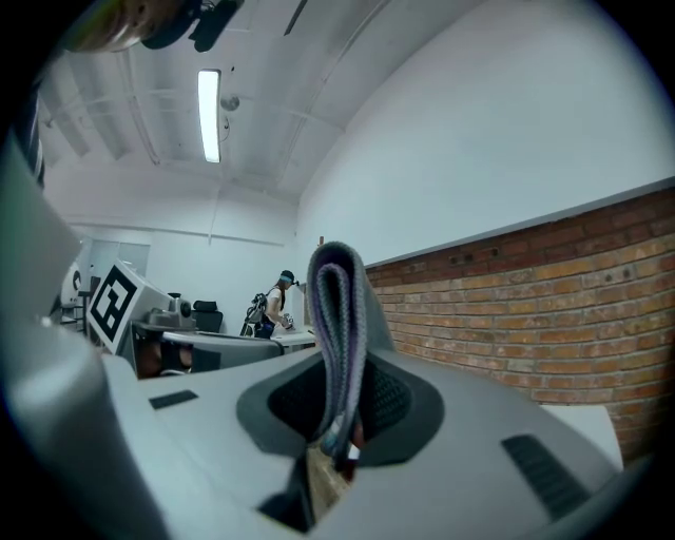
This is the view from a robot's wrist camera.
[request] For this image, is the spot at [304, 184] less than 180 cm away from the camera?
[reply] No
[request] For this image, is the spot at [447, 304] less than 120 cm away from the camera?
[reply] Yes
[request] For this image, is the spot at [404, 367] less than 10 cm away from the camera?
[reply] Yes
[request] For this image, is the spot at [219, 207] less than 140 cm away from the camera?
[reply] No
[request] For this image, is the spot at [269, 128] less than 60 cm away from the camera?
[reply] No
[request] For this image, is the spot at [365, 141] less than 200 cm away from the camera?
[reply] Yes
